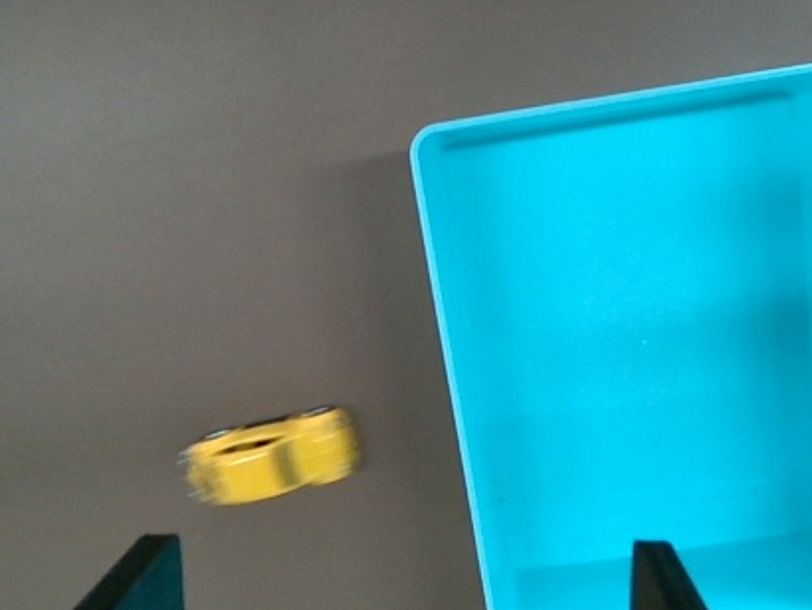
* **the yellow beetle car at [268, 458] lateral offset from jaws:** 105 millimetres left
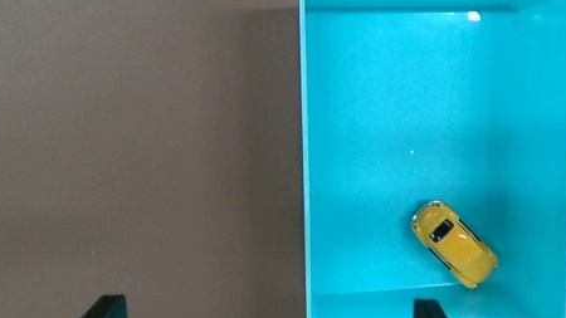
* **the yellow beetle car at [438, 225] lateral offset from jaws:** 147 millimetres right
